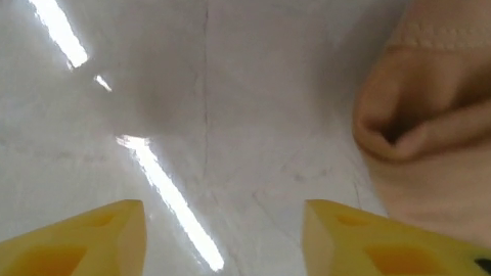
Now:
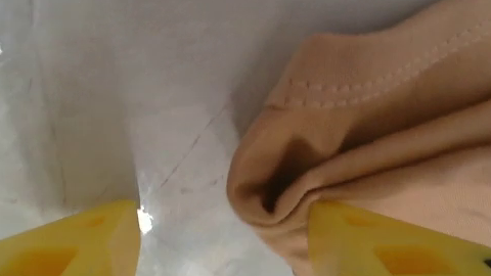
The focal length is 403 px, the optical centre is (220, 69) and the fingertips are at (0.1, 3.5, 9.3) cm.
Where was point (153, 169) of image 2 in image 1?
[276, 156]
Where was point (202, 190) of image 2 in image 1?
[313, 179]
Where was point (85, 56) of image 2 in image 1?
[238, 57]
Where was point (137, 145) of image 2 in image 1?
[266, 134]
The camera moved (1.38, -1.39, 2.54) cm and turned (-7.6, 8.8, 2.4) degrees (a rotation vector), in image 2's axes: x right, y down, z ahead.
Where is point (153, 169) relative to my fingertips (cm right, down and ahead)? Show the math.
Match in image 1: (276, 156)
Lens distortion: small
Without the rotation = (276, 156) rotated by (7.6, -8.8, -2.4) degrees = (216, 100)
Disparity in y = 100 - 169 = -69 px
Pixels from centre = 100 - 69 = 31 px
Depth = (focal length * move down - pixels from centre * move ahead) / disparity = (403 * (-1.39) - 31 * 2.54) / (-69) = (-560.17 - 78.74) / (-69) = -638.91 / (-69) = 9.3 cm
Right of the camera = (x - centre x) * depth / focal length = (153 - 220) * 9.3 / 403 = -1.5 cm
Down from the camera = (y - centre y) * depth / focal length = (169 - 69) * 9.3 / 403 = 2.3 cm
From the fingertips = (right, down, depth) - fingertips = (-1.5, 2.3, 9.3) - (0.1, 3.5, 9.3) = (-1.6, -1.2, 0.0) cm
Between the fingers? maybe
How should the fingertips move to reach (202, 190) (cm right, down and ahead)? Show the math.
Match in image 1: (313, 179)
Lens distortion: small
Without the rotation = (313, 179) rotated by (7.6, -8.8, -2.4) degrees = (251, 119)
Disparity in y = 119 - 190 = -71 px
Pixels from centre = 119 - 69 = 50 px
Depth = (focal length * move down - pixels from centre * move ahead) / disparity = (403 * (-1.39) - 50 * 2.54) / (-71) = (-560.17 - 127) / (-71) = -687.17 / (-71) = 9.7 cm
Right of the camera = (x - centre x) * depth / focal length = (202 - 220) * 9.7 / 403 = -0.4 cm
Down from the camera = (y - centre y) * depth / focal length = (190 - 69) * 9.7 / 403 = 2.9 cm
From the fingertips = (right, down, depth) - fingertips = (-0.4, 2.9, 9.7) - (0.1, 3.5, 9.3) = (-0.5, -0.6, 0.4) cm
Between the fingers? maybe
